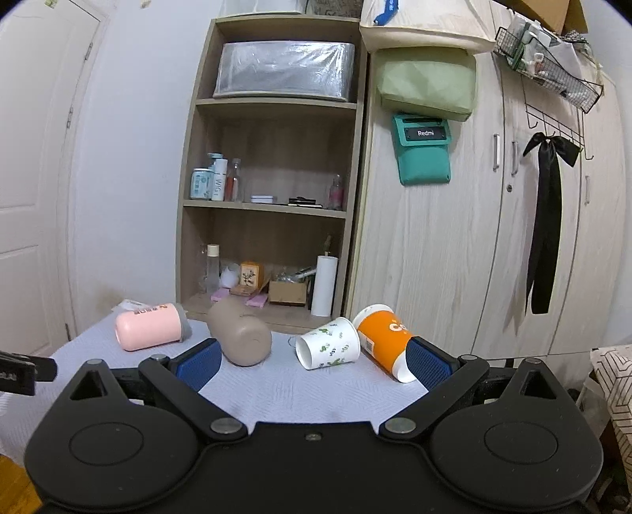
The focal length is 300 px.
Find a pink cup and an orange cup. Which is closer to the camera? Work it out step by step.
Pink cup: pixel (157, 325), depth ~ 39.8 cm
Orange cup: pixel (385, 338), depth ~ 44.1 cm
Compare the depths: 39.8 < 44.1
Answer: pink cup
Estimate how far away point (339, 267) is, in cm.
79.6
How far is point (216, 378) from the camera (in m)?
0.369
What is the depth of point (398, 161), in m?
0.651
